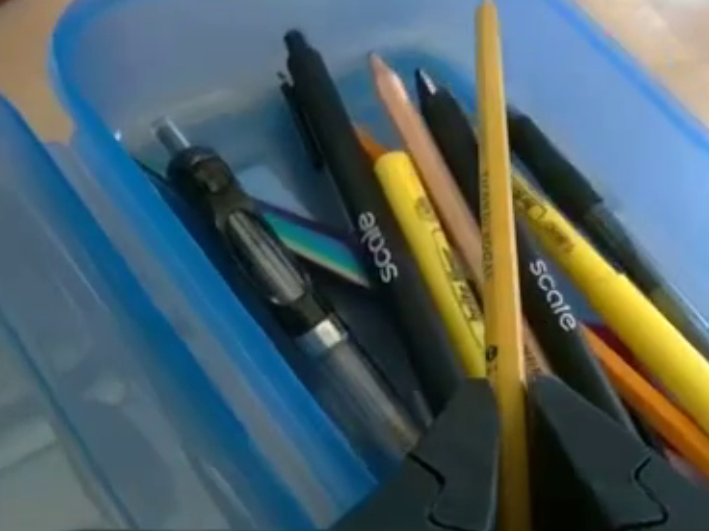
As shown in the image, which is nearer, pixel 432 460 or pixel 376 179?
pixel 432 460

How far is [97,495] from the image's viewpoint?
0.123 m

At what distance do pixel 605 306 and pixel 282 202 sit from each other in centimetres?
8.7

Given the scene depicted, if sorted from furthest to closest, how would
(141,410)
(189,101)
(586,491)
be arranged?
(189,101) → (141,410) → (586,491)

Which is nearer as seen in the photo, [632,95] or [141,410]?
[141,410]

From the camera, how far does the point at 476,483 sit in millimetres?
65

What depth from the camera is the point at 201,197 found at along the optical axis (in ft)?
0.499

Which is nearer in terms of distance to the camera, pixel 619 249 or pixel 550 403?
pixel 550 403

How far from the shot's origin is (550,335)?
0.141 metres

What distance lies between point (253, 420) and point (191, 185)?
0.188 feet

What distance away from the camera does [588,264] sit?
0.502 ft

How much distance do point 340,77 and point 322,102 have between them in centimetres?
2.9

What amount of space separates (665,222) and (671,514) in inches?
5.88

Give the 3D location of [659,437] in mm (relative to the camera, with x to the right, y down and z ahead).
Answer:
(73, 41, 139)

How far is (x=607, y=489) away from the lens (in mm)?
61

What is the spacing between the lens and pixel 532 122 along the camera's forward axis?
187 millimetres

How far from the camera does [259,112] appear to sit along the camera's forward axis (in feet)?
0.598

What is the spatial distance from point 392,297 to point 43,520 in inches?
3.22

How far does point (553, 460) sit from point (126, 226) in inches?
4.50

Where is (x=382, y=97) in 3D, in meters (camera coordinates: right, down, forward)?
(0.008, -0.047, 0.179)

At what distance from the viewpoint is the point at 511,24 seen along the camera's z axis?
204mm

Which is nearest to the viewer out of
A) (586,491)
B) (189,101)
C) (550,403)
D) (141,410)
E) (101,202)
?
(586,491)

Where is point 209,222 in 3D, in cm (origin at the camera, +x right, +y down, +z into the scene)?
(-3.3, -1.0, 15.2)
